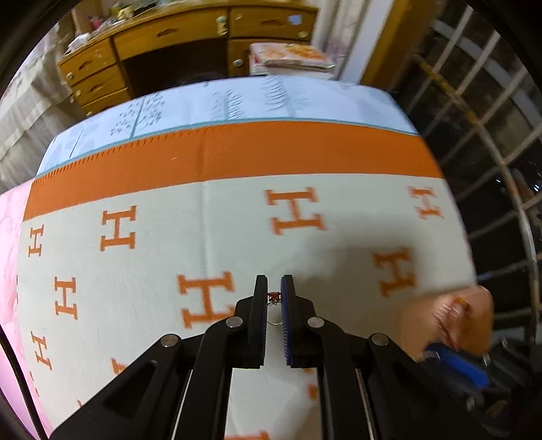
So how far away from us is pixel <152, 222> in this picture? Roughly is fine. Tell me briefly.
Estimated at 172 millimetres.

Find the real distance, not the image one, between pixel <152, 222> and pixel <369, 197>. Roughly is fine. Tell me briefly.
It comes to 217 millimetres.

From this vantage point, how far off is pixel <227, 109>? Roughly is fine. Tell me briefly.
The depth is 230 millimetres.

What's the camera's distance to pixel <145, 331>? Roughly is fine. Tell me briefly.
That's 139 millimetres.

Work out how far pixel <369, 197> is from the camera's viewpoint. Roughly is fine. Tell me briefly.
Depth: 200 millimetres.

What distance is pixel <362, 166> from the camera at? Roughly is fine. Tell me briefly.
About 214 millimetres from the camera.

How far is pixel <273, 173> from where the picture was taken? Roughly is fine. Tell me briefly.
199 millimetres, roughly.

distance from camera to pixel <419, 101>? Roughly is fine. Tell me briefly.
About 460 millimetres from the camera.

